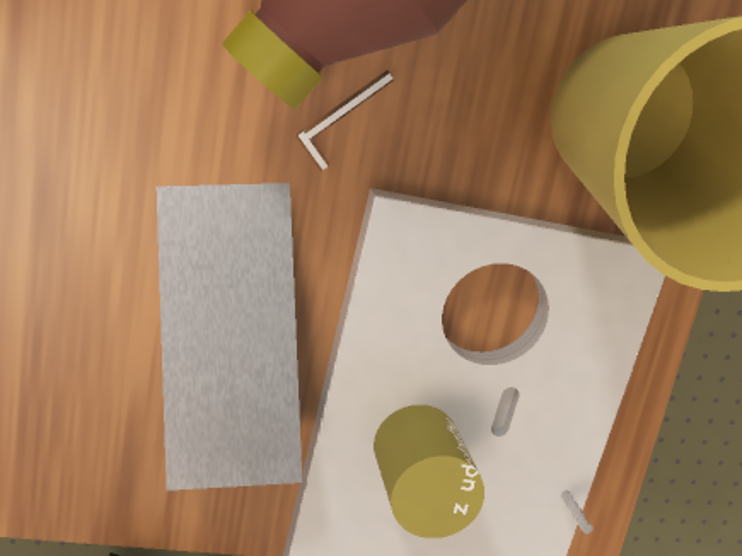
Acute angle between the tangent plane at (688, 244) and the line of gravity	8 degrees
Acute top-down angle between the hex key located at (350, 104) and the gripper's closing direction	36 degrees
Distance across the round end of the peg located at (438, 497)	3.3cm
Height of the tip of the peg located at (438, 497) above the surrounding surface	3.8cm
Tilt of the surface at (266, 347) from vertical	67 degrees
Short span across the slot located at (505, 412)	0.7cm
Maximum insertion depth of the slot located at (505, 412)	0.5cm
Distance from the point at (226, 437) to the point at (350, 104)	12.3cm
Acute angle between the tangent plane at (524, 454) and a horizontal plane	0 degrees
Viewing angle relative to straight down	21 degrees
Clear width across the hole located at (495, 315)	4.1cm
